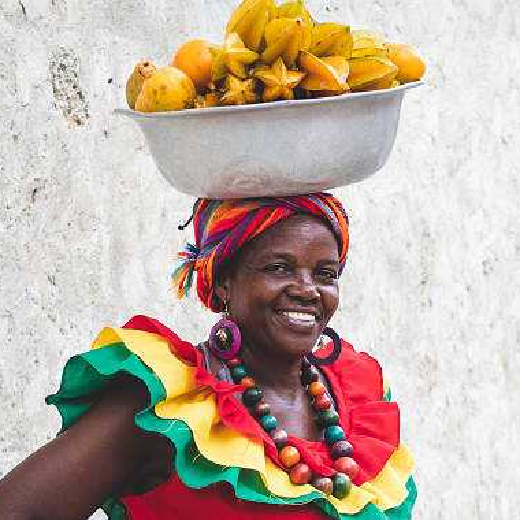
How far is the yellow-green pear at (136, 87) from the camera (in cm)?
203.1
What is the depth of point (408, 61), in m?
2.162
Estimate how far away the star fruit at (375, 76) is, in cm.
207.4
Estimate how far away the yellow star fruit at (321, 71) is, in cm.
200.6
